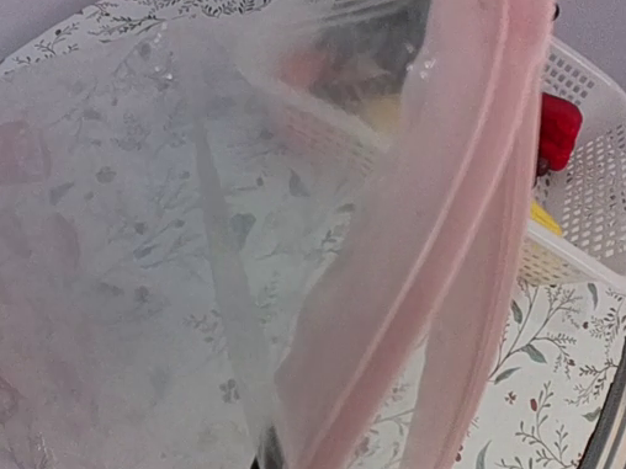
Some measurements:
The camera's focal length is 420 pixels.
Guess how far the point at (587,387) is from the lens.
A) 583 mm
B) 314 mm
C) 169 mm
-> B) 314 mm
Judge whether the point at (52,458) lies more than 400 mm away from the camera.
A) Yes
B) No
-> B) No
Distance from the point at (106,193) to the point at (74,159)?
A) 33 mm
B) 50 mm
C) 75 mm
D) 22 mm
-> B) 50 mm
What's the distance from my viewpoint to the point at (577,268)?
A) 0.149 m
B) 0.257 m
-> B) 0.257 m
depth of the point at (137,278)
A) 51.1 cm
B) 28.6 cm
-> B) 28.6 cm
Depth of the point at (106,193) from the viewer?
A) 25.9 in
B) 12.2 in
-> B) 12.2 in
